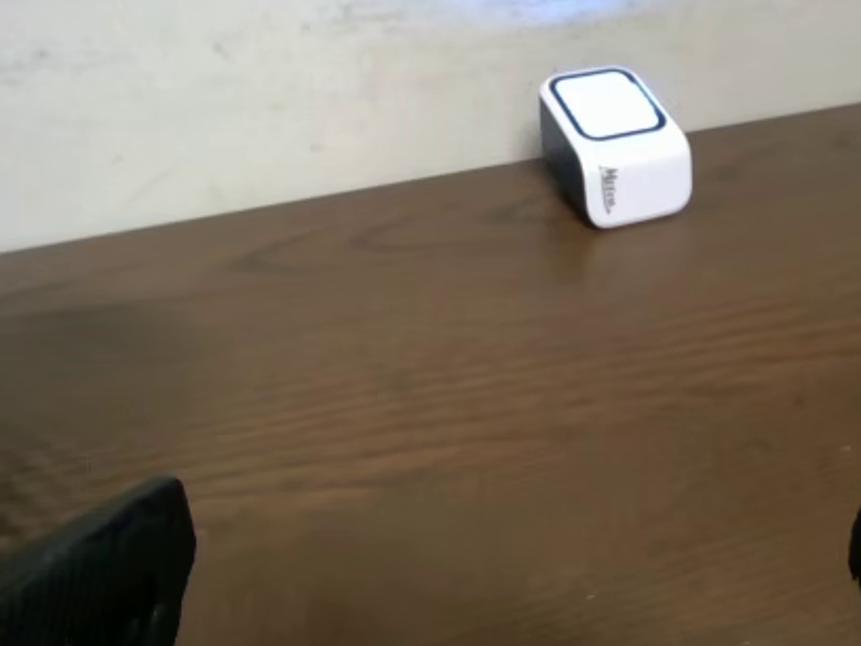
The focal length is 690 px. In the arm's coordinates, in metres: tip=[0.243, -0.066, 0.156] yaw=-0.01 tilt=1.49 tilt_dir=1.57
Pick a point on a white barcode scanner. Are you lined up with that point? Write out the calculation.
White barcode scanner: at (613, 140)
Spot straight below the gripper: below the image
Offset right in the image ~ 0.062 m
Offset up in the image ~ 0.416 m
Image right, in the arm's axes = (cos(yaw), sin(yaw)) = (cos(-0.01), sin(-0.01)) = (1.000, -0.010)
Image up, in the arm's axes = (-sin(yaw), cos(yaw)) = (0.010, 1.000)
Move = offset right * image right + offset up * image up = 0.062 * (1.000, -0.010) + 0.416 * (0.010, 1.000) = (0.066, 0.415) m
New position = tip + move = (0.243, -0.066) + (0.066, 0.415) = (0.309, 0.349) m
Distance to move = sqrt(0.066**2 + 0.415**2) = 0.420 m
Lined up (within 0.02 m)? 0.420 >= 0.02, so no
